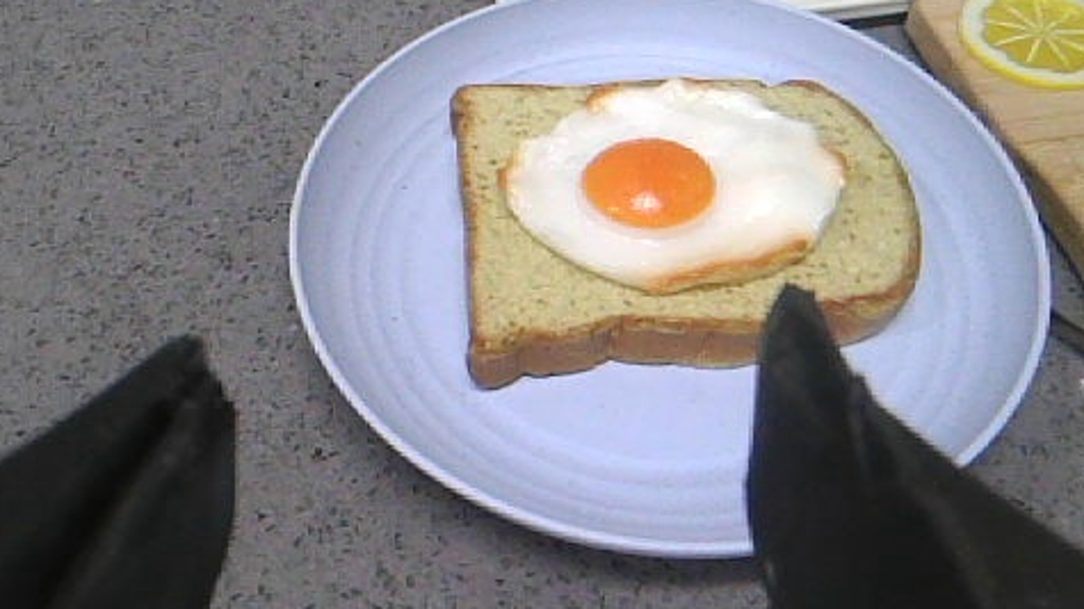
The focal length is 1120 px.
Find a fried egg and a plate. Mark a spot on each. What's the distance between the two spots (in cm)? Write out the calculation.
Fried egg: pixel (674, 185), depth ≈ 33.9 cm
Plate: pixel (621, 455), depth ≈ 31.5 cm
Offset in the image plane ≈ 7.8 cm
Depth offset = 33.9 - 31.5 = 2.4 cm
Total distance = sqrt(offset in the image plane^2 + depth offset^2) = sqrt(7.8^2 + 2.4^2) = 8.2 cm
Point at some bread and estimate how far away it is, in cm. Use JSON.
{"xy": [546, 315], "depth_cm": 32.2}
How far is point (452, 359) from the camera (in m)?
0.334
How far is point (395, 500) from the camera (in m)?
0.310
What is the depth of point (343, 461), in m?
0.319
